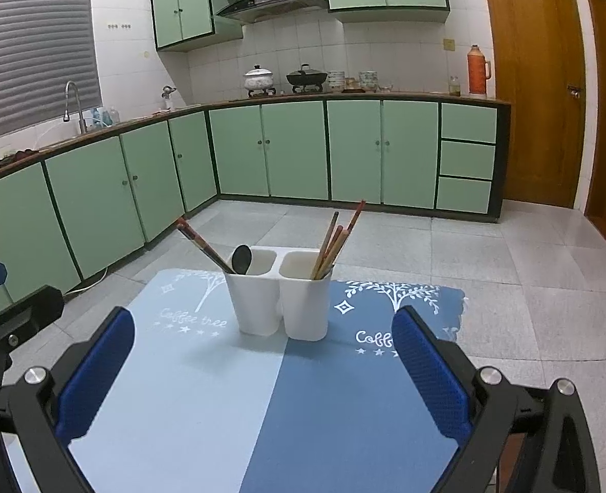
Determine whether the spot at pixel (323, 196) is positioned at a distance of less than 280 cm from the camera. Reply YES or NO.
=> YES.
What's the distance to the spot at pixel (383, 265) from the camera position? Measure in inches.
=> Maybe 60.7 in.
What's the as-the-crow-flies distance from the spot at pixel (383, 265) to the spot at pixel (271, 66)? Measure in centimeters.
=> They're about 188.7 cm apart.
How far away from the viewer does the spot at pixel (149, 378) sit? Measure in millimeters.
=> Maybe 391 mm.
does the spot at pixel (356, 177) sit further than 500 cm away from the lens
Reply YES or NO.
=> NO.
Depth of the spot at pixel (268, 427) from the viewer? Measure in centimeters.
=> It's roughly 33.5 cm from the lens.
